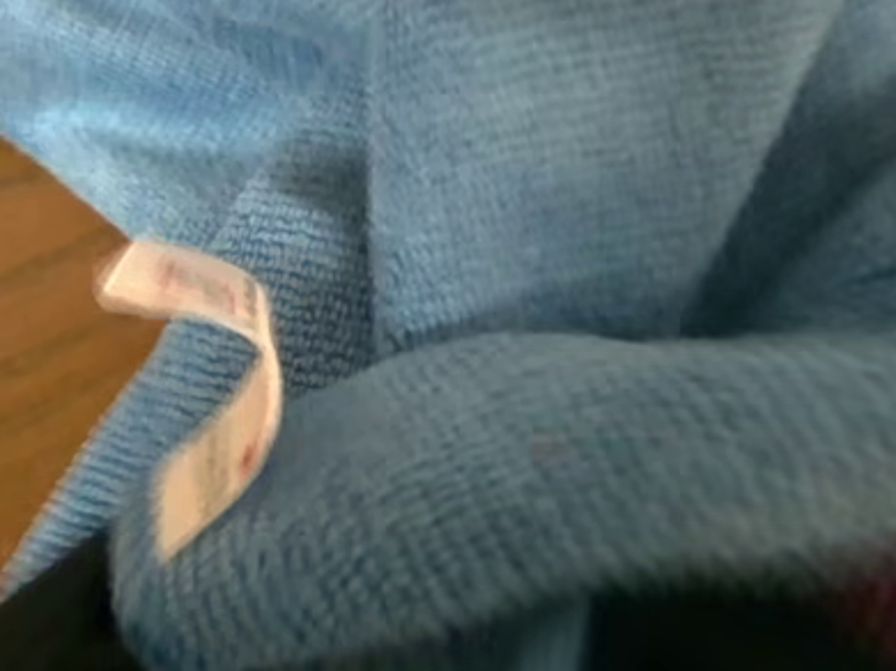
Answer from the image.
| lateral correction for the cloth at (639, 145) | right |
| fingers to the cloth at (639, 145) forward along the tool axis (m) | 0.010 |
